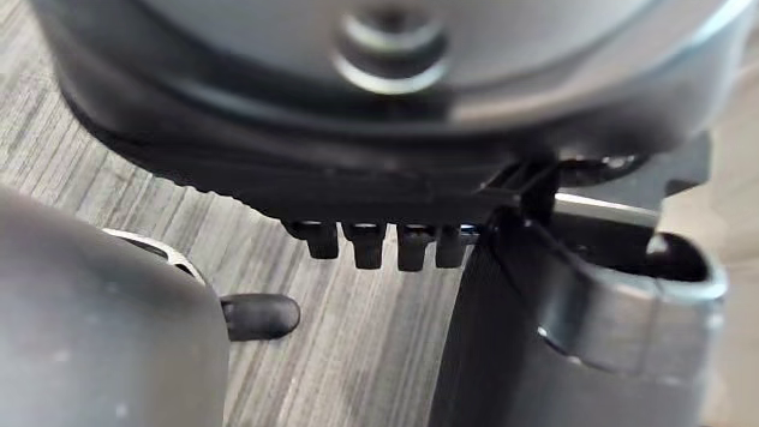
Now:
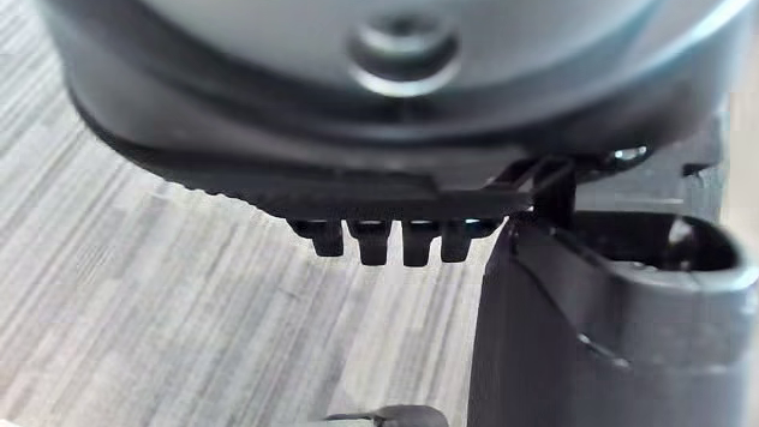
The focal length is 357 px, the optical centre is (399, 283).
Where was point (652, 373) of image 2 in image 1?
moved
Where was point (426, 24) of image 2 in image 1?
moved
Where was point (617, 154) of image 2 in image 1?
moved
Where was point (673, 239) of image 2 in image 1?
moved
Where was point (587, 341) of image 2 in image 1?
moved
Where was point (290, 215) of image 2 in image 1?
on the gripper
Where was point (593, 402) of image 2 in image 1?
moved
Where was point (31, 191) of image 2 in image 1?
out of view
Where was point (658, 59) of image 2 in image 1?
moved
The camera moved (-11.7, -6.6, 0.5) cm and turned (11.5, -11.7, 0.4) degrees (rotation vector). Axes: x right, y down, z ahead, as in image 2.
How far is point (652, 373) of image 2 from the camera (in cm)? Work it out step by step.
Same point in image 1: it moved, so can't triangulate
Estimated depth: about 4.4 cm
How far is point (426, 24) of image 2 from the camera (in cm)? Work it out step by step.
Same point in image 1: it moved, so can't triangulate
Estimated depth: about 4.2 cm
